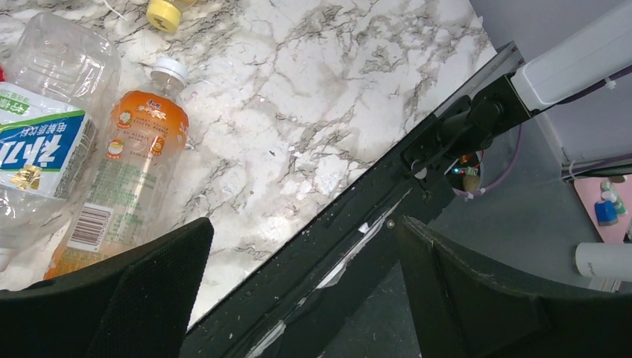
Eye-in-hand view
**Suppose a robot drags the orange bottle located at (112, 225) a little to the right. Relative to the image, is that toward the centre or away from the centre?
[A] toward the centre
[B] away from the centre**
A

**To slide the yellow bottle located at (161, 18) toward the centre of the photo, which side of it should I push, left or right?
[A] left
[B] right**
A

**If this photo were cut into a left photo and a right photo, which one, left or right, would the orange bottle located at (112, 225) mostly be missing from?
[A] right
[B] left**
A

